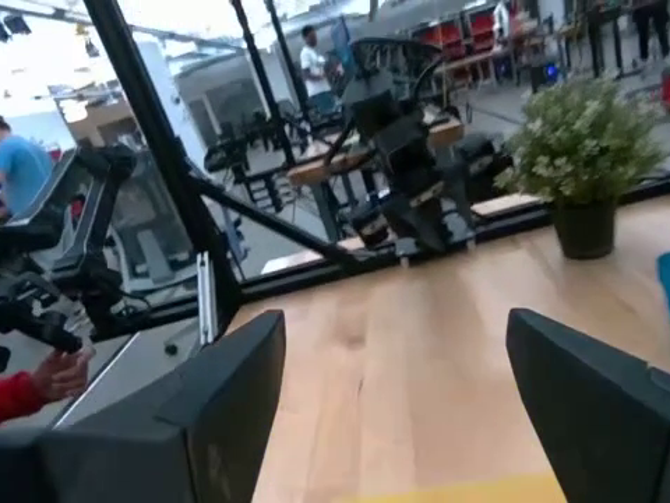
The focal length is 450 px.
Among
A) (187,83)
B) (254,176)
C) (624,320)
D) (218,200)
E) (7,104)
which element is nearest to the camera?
(624,320)

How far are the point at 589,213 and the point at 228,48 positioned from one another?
394.1 centimetres

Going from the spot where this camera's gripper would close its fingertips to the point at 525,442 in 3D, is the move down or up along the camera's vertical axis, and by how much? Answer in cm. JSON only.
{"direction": "down", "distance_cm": 13.0}

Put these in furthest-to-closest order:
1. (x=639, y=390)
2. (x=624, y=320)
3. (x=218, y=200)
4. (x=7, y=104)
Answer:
1. (x=7, y=104)
2. (x=218, y=200)
3. (x=624, y=320)
4. (x=639, y=390)

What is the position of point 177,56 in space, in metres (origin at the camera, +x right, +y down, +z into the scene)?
(-1.283, -1.603, 3.750)

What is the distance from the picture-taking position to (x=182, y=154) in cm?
71.4

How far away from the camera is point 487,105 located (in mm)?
4210

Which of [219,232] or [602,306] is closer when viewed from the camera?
[602,306]

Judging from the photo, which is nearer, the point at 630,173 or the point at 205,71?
the point at 630,173

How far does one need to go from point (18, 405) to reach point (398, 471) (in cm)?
71.2

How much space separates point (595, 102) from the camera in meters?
0.467

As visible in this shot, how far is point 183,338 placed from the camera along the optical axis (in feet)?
2.422

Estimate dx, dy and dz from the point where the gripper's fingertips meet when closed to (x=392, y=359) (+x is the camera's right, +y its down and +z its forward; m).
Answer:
(0.047, 0.102, 0.385)

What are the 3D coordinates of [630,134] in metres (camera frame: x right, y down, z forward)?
(0.318, -0.126, 0.457)

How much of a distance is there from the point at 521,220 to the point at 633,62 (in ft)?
16.222

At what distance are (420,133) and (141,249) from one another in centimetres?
238.0

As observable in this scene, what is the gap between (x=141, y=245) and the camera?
2.570 m

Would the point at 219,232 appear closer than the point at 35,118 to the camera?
Yes

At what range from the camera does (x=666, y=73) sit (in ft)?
11.676

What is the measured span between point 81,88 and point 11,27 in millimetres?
646

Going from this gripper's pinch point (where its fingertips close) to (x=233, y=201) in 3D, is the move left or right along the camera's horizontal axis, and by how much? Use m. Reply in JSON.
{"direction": "left", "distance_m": 0.181}

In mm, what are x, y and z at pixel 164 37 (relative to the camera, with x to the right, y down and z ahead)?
(-1392, -1756, 3736)

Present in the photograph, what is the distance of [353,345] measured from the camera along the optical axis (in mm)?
550

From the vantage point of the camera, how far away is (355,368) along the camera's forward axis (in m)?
0.505

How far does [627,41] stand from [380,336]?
17.115 feet

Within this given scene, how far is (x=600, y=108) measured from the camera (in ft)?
1.523

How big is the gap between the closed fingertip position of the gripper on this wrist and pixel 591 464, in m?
0.047
